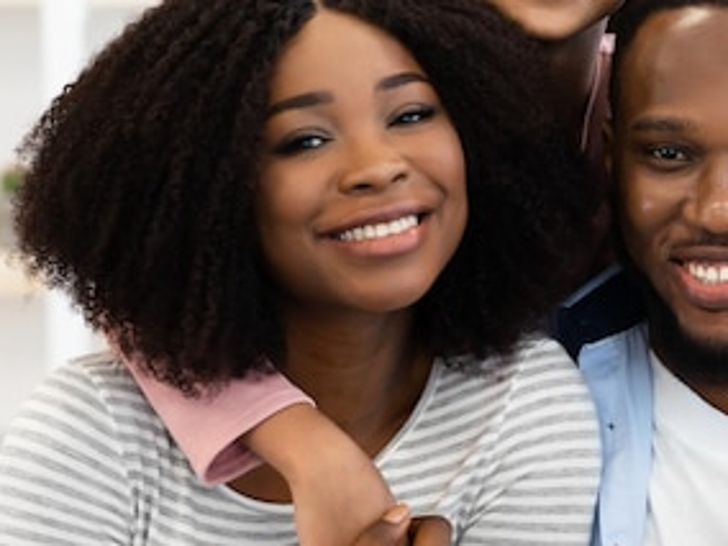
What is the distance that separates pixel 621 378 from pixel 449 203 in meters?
0.24

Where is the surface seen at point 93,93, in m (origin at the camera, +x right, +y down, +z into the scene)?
(-0.19, -0.13, 1.51)

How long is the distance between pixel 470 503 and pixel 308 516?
17 cm

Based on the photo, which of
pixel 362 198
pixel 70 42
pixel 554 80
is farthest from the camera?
pixel 70 42

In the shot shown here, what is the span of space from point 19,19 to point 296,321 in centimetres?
213

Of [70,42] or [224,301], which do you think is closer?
[224,301]

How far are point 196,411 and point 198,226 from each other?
0.13 meters

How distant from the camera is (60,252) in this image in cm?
152

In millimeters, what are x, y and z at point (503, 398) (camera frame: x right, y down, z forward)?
(103, 93, 1566)

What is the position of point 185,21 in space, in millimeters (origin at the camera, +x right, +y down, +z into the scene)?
(-124, -175, 1486)

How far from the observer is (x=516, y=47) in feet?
5.15

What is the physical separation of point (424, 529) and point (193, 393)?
192mm

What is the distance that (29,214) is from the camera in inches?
60.2

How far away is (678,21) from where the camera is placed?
61.3 inches

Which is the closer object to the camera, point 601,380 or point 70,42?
point 601,380

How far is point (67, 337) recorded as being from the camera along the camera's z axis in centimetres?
331

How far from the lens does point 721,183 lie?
1.52m

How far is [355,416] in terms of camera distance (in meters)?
1.58

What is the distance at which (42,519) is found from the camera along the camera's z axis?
1463 millimetres

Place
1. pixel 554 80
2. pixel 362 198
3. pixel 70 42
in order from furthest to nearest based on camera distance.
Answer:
pixel 70 42, pixel 554 80, pixel 362 198

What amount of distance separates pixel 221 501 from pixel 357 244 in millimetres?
209

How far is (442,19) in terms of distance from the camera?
5.00 ft

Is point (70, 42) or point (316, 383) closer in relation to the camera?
point (316, 383)
